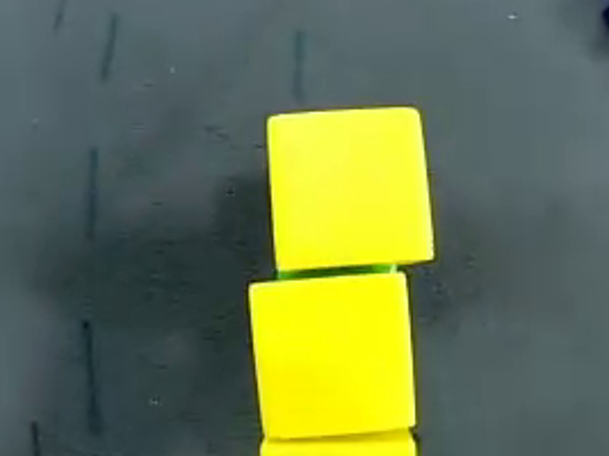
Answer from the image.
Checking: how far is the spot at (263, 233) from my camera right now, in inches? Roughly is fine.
7 inches
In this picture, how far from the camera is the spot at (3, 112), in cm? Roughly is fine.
19 centimetres
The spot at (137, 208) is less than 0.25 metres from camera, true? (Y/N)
Y
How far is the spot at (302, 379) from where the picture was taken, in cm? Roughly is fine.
9 centimetres
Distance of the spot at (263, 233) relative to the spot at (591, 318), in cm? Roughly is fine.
14 centimetres
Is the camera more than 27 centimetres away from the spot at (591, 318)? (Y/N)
N
